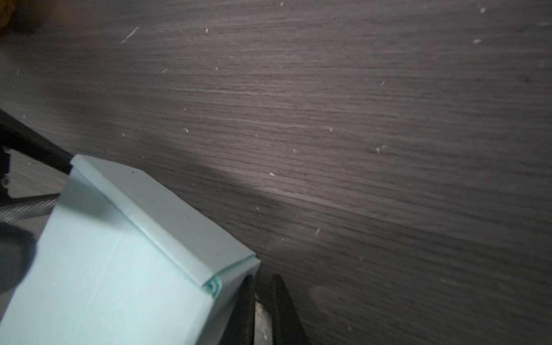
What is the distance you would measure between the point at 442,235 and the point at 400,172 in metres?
0.028

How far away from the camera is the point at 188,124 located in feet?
0.435

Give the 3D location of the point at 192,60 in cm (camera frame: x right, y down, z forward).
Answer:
(-5.1, -7.7, 14.0)

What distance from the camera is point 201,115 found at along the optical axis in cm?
13.0

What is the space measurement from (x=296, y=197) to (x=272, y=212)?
15 mm

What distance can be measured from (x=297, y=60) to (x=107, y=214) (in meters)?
0.123

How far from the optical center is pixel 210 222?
0.368ft

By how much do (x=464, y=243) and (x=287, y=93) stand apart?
102mm

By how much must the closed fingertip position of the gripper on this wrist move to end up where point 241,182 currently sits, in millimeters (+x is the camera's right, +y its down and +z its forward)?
(-12, -46, 19)

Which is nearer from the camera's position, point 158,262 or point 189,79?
point 158,262

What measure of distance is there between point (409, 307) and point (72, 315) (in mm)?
144

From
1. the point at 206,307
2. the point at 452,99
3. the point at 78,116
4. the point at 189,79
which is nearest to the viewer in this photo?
the point at 206,307

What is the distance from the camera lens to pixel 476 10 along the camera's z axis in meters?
0.087

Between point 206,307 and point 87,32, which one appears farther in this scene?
point 87,32

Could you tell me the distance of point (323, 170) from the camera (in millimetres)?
99

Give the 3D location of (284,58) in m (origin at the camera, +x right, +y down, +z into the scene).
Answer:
(0.013, -0.065, 0.116)

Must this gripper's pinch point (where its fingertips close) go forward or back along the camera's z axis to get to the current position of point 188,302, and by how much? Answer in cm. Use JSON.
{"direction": "back", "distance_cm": 2.7}

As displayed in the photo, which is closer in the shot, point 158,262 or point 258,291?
point 158,262

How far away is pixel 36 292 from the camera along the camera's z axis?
0.095m

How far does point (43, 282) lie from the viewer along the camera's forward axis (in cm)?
9.4

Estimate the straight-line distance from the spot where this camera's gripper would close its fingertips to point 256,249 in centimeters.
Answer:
1.6

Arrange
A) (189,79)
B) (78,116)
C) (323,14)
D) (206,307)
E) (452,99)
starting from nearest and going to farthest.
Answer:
(206,307) → (452,99) → (323,14) → (189,79) → (78,116)

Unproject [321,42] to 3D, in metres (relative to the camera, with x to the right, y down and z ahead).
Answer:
(0.033, -0.070, 0.110)

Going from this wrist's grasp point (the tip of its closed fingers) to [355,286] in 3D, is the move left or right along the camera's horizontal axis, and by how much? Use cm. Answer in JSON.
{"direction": "right", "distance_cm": 4.3}

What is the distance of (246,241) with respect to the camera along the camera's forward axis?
0.107m

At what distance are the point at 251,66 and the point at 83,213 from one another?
117 millimetres

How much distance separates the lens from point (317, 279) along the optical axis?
93 mm
